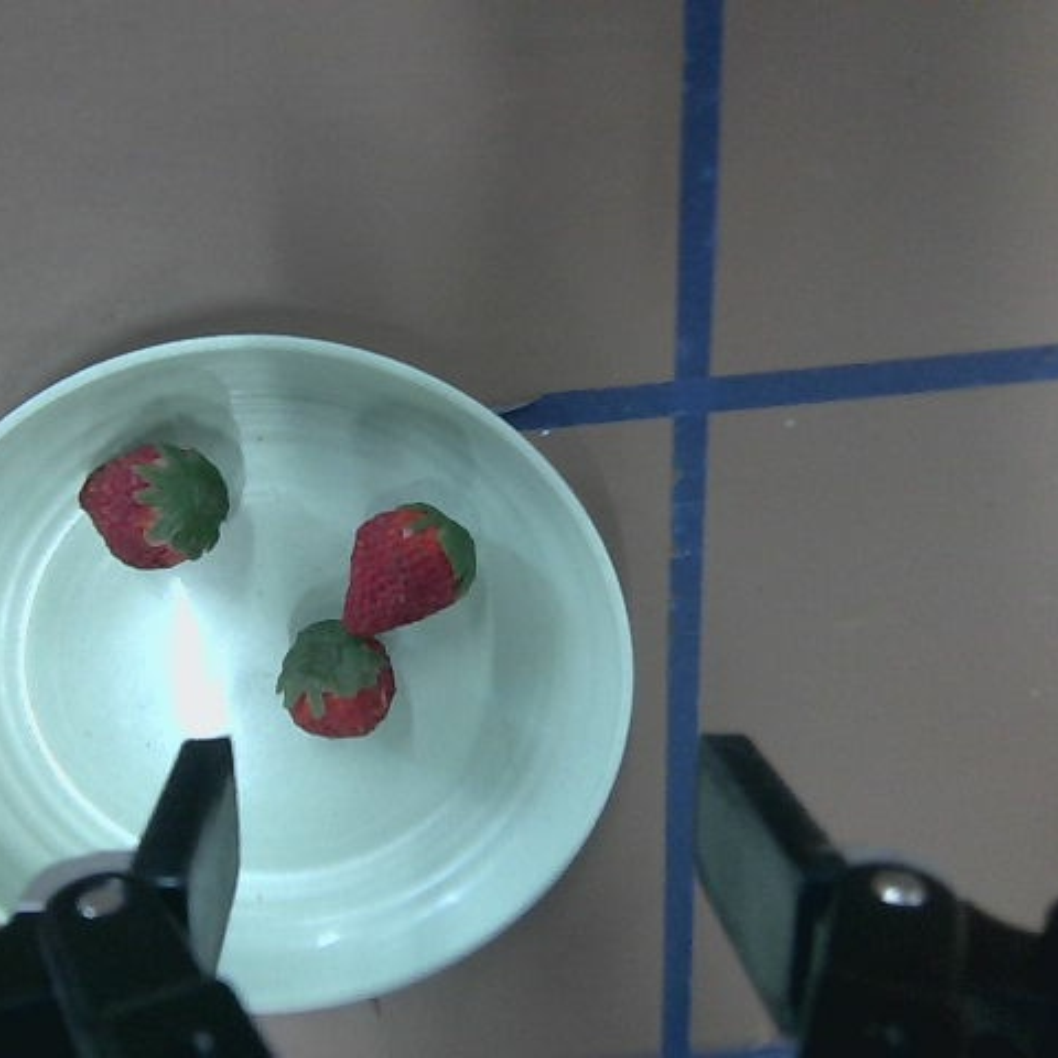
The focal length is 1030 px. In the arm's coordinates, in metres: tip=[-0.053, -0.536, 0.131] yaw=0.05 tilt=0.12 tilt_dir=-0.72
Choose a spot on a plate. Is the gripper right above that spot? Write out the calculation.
Plate: pixel (402, 843)
Going straight down, the gripper lands at: (414, 572)
Offset right in the picture: about -0.002 m
Offset up in the picture: about -0.098 m
Picture right, in the arm's axes = (cos(yaw), sin(yaw)) = (cos(0.05), sin(0.05)) = (0.999, 0.050)
Picture up, in the arm's axes = (-sin(yaw), cos(yaw)) = (-0.050, 0.999)
Move = offset right * picture right + offset up * picture up = -0.002 * (0.999, 0.050) + (-0.098) * (-0.050, 0.999) = (0.003, -0.098) m
Target = tip + move = (-0.053, -0.536) + (0.003, -0.098) = (-0.050, -0.634) m
Length of the move = sqrt(0.003^2 + (-0.098)^2) = 0.098 m
Lined up (within 0.02 m)? 0.098 >= 0.02, so no
